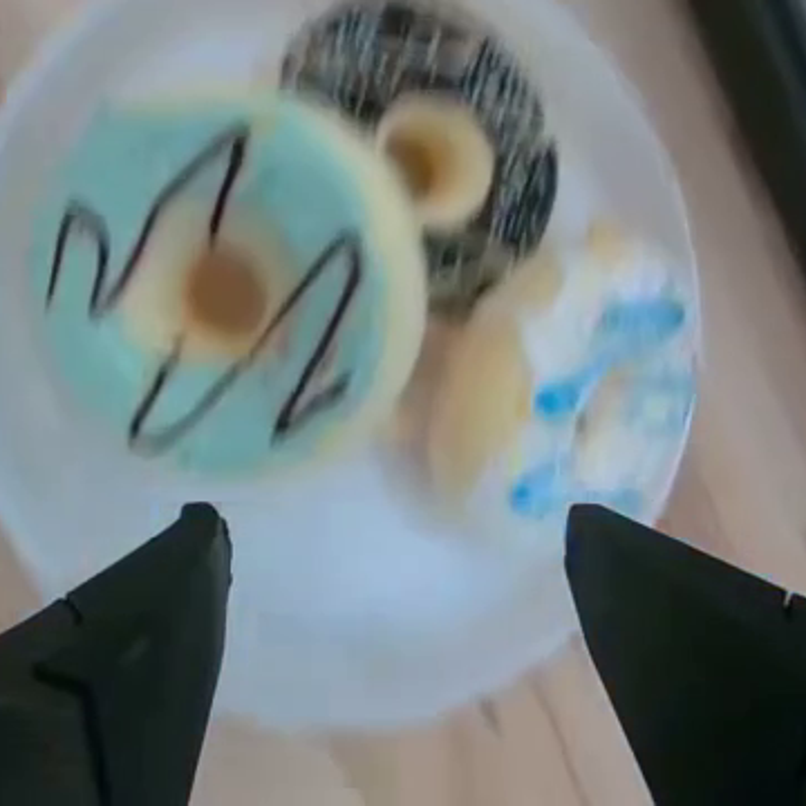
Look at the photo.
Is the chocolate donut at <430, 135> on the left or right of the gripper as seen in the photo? Right
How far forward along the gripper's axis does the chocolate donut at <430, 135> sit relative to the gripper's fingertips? About 8.7 cm
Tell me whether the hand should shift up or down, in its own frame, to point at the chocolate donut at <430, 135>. Up
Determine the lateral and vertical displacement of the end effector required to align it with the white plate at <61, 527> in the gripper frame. Left by 7.0 cm, down by 2.5 cm
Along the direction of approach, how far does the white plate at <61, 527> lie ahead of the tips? About 4.6 cm
